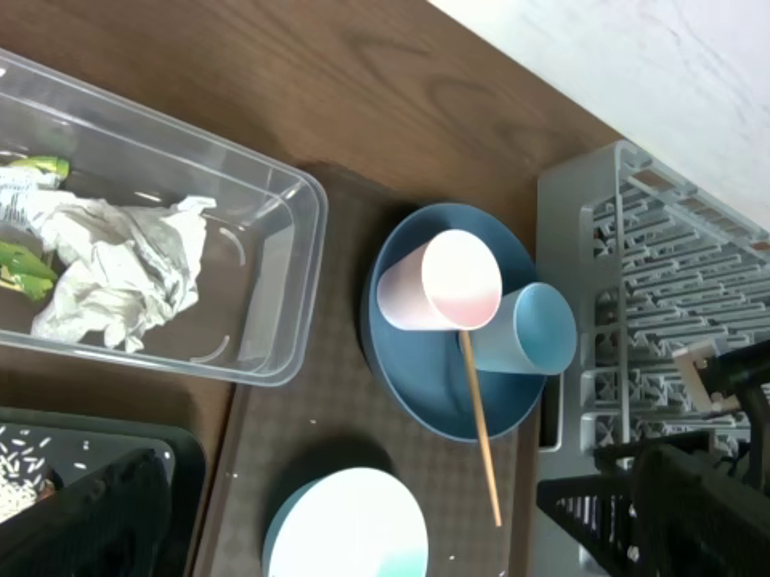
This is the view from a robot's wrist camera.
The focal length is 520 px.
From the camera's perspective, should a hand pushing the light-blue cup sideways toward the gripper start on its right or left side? right
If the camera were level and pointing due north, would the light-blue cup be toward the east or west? east
